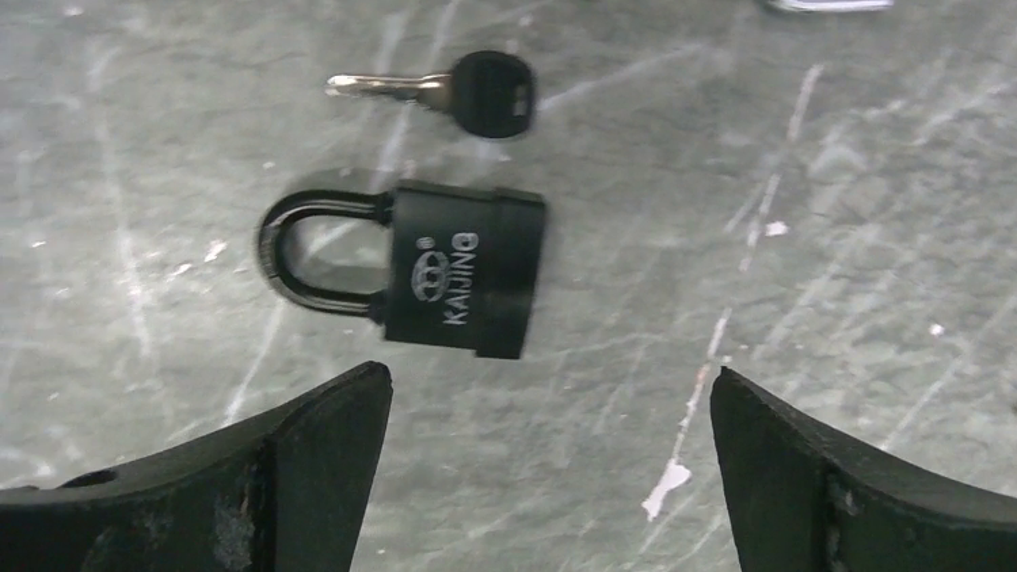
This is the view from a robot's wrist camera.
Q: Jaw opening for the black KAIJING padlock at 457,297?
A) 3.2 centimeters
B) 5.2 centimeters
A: B
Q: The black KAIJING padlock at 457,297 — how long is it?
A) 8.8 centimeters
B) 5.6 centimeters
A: A
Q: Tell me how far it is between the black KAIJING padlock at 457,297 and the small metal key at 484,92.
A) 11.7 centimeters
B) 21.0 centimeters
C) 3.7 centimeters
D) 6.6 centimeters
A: D
